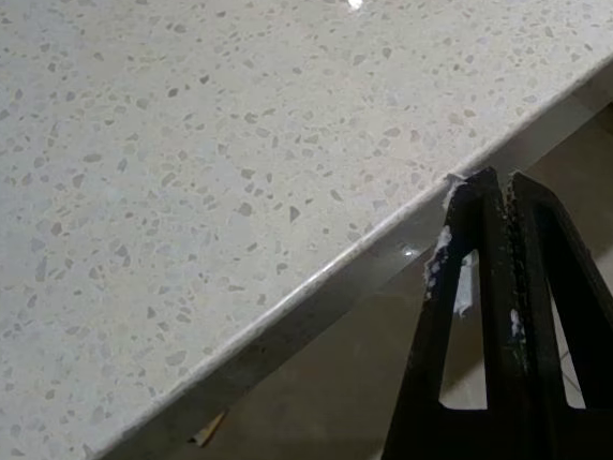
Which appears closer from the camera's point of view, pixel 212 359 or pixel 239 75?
pixel 212 359

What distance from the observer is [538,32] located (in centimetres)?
23.7

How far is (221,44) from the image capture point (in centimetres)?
25.9

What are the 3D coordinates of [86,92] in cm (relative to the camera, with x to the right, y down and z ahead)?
(-7.4, -4.8, 26.0)

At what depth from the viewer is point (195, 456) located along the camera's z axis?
3.431 feet

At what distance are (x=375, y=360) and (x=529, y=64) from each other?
0.860 m

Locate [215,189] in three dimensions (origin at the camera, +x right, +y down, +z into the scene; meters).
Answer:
(-0.028, -0.013, 0.235)

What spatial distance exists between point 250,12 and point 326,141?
0.063 meters

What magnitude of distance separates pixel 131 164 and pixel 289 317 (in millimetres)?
75

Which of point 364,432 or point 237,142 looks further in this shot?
point 364,432

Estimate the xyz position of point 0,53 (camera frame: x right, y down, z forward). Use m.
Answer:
(-0.107, -0.063, 0.273)

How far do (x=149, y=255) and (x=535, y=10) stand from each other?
15.6 cm

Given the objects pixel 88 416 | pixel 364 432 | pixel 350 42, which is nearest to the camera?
pixel 88 416

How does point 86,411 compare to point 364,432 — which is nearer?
point 86,411

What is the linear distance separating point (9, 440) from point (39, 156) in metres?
0.092

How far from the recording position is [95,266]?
9.11 inches

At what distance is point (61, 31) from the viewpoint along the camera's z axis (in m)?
0.273

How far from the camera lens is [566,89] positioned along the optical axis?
0.747ft

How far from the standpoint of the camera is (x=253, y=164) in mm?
237

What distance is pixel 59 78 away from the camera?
0.866 feet

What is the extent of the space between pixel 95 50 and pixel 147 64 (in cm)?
2.1

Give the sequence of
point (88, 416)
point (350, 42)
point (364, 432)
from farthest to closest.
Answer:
point (364, 432) > point (350, 42) > point (88, 416)

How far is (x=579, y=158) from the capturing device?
3.732 feet
